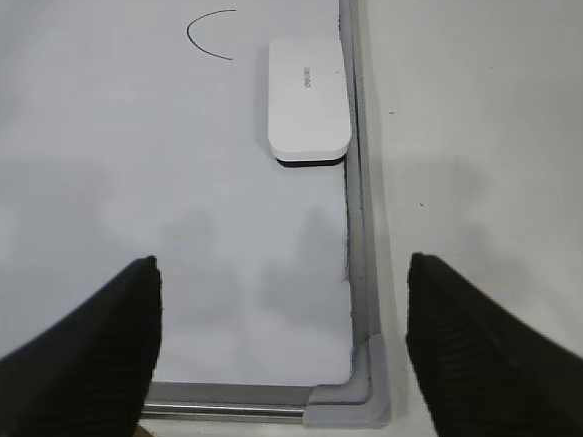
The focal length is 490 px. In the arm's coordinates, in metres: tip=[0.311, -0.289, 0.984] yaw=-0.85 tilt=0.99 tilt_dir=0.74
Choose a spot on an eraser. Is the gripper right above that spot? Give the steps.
Eraser: at (310, 101)
Where the gripper would land: (283, 402)
Gap right in the picture ≈ 0.022 m
Gap up in the picture ≈ 0.203 m
Picture right, in the arm's axes = (cos(yaw), sin(yaw)) = (cos(-0.85), sin(-0.85)) = (0.660, -0.751)
Picture up, in the arm's axes = (-sin(yaw), cos(yaw)) = (0.751, 0.660)
Move = gap right × picture right + gap up × picture up = 0.022 × (0.660, -0.751) + 0.203 × (0.751, 0.660) = (0.167, 0.117) m
New position = tip + move = (0.311, -0.289) + (0.167, 0.117) = (0.478, -0.172) m
Distance to move = √(0.167² + 0.117²) = 0.204 m
Lined up (within 0.02 m)? 0.204 ≥ 0.02, so no
